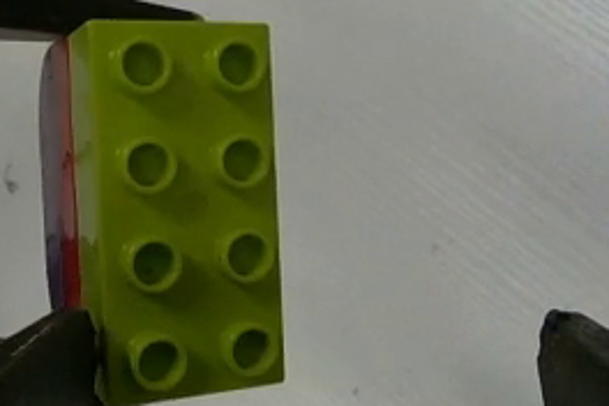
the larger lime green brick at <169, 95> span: 62 millimeters.
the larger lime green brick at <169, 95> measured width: 33 millimeters.
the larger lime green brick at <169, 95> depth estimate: 149 millimeters.
